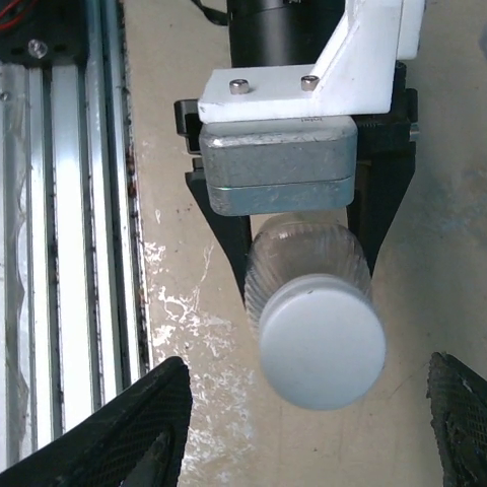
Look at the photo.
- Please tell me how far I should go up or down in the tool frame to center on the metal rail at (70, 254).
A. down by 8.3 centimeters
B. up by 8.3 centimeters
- A.
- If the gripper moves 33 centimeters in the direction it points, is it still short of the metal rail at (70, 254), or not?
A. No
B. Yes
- A.
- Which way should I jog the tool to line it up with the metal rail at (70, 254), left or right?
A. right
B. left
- B.
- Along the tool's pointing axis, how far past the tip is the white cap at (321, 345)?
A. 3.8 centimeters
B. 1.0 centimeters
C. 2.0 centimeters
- C.
